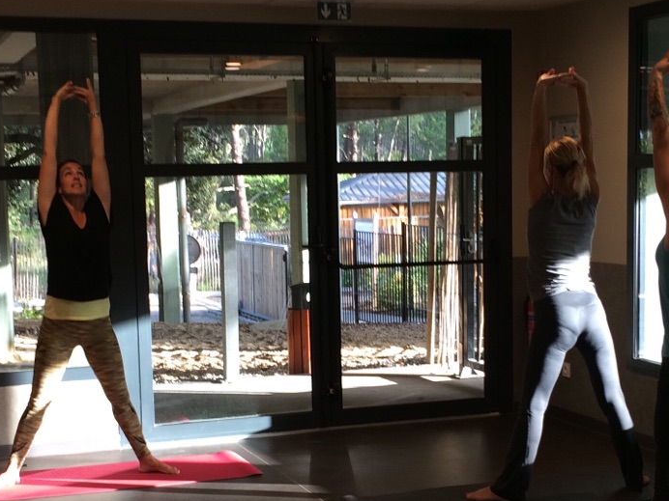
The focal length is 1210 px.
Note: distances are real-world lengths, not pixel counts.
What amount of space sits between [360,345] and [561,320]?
2.24 meters

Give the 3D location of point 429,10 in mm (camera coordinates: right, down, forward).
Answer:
(550, -1379, 7037)

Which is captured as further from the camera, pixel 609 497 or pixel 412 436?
pixel 412 436

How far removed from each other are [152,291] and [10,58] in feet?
4.70

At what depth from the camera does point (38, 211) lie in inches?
239

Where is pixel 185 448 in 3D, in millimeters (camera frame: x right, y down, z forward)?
(-818, 1087, 6564)

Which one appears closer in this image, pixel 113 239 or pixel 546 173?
pixel 546 173

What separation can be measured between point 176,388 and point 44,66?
1922 millimetres

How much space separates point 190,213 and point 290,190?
607 millimetres

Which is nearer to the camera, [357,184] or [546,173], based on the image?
[546,173]

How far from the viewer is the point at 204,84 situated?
22.2 feet

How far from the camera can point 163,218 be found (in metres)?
6.73

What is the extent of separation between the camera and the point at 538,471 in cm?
584

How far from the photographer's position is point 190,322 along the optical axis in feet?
22.4

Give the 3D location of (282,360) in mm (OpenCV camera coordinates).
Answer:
(-311, 666, 7241)

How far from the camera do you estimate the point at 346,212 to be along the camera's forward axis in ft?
23.3

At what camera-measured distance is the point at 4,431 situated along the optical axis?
6.43m

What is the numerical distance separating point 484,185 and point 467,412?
4.55 feet

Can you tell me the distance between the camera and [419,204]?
725cm

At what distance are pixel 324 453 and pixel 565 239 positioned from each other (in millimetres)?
1970

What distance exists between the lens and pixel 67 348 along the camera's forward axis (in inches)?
223
